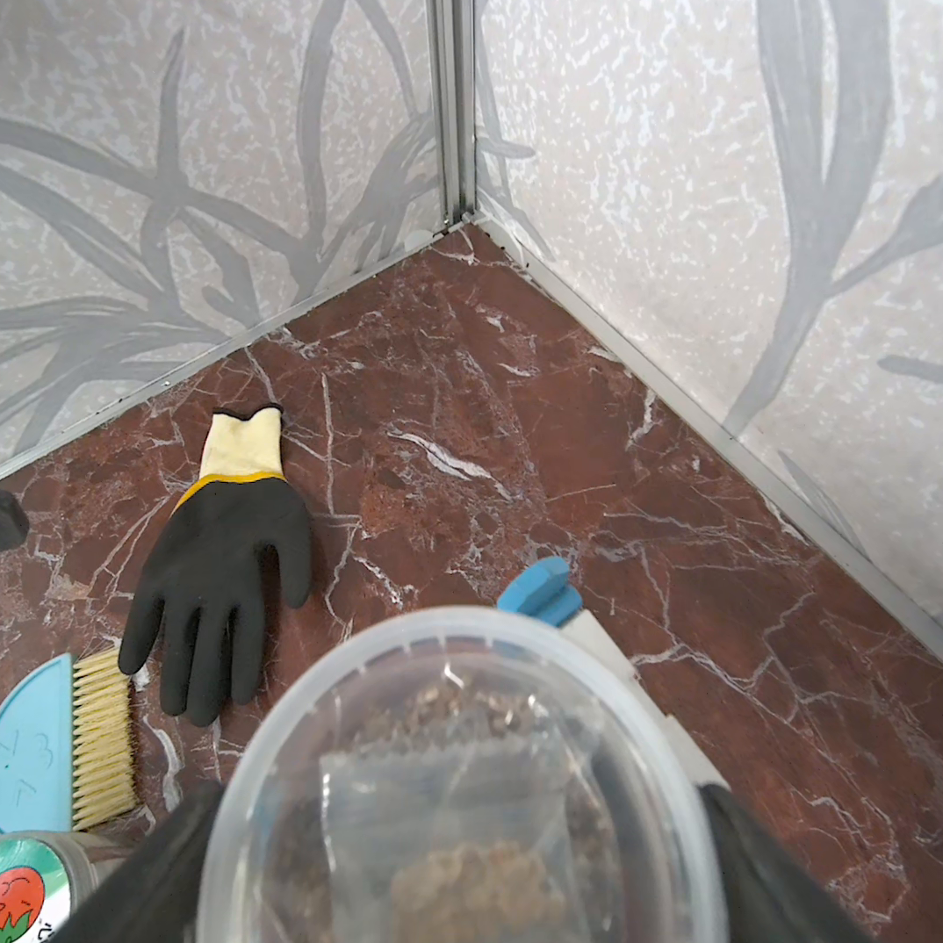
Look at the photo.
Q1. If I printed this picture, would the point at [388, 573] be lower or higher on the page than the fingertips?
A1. Higher

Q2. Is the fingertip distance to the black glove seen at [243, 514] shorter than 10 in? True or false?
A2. False

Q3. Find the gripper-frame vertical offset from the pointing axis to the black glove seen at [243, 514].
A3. Down 6.0 in

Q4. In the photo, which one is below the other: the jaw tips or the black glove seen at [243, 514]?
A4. The jaw tips

